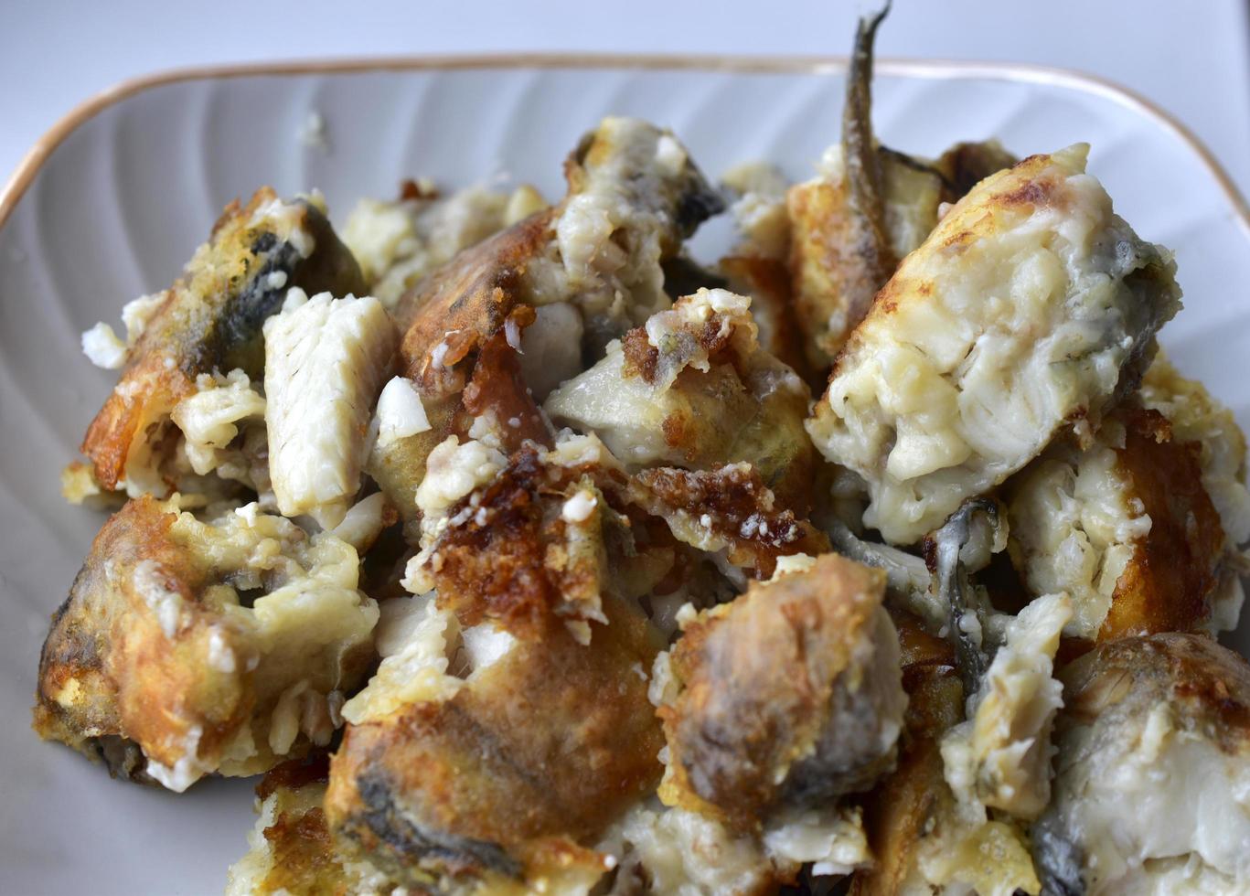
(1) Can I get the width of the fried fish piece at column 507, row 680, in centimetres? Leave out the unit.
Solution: 4.5
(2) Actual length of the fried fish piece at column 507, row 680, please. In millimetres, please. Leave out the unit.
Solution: 73
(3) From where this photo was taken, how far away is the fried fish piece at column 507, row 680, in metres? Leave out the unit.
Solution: 0.281
